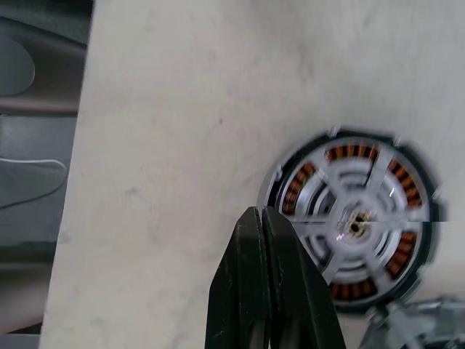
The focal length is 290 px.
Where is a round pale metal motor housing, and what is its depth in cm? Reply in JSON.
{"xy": [354, 190], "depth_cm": 13.3}
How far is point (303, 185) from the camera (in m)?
0.138
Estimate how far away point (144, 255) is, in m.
0.147
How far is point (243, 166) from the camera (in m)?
0.150
